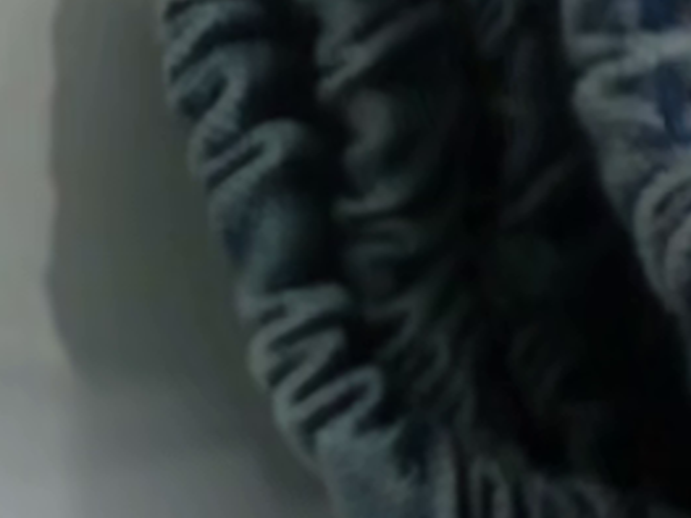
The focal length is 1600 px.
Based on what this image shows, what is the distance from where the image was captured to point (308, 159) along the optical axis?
144 mm

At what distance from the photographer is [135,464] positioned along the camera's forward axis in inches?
6.20

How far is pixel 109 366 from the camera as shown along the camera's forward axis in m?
0.15

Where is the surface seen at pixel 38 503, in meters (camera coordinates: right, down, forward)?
(-0.029, 0.023, 0.148)

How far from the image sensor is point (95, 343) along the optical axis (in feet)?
0.50

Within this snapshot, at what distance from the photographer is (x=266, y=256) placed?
143 millimetres

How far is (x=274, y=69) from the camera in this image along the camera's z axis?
0.14 meters

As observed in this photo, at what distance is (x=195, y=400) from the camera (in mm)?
163

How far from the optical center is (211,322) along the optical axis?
6.42 inches

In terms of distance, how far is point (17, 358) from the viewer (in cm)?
14.7
